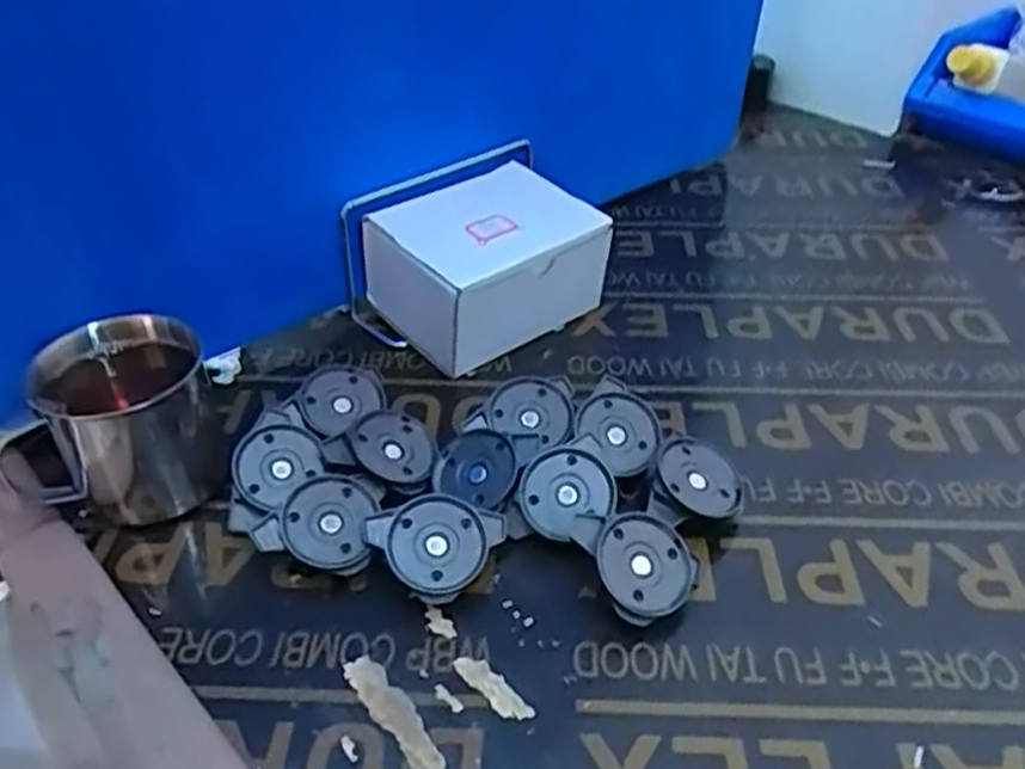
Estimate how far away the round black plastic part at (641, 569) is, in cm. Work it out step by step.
Edge pixels: (578, 515), (646, 626)
Actual span ≈ 5.5 cm
Span in the image = √((646 - 578)² + (626 - 515)²) = 130 px
Focal length ≈ 870 px
Depth = focal length · actual span / span in the image = 870 · 5.5 / 130 = 36.8 cm
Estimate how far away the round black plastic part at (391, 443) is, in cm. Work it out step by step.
Edge pixels: (351, 447), (436, 447)
Actual span ≈ 4.1 cm
Span in the image = 436 - 351 = 85 px
Depth = focal length · actual span / span in the image = 870 · 4.1 / 85 = 42.0 cm
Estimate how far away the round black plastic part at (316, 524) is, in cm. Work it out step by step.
Edge pixels: (250, 533), (364, 532)
Actual span ≈ 5.0 cm
Span in the image = √((364 - 250)² + (533 - 532)²) = 114 px
Depth = focal length · actual span / span in the image = 870 · 5.0 / 114 = 38.2 cm
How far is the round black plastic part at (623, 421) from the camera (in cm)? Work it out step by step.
Edge pixels: (582, 404), (654, 460)
Actual span ≈ 4.5 cm
Span in the image = √((654 - 582)² + (460 - 404)²) = 91 px
Depth = focal length · actual span / span in the image = 870 · 4.5 / 91 = 43.0 cm
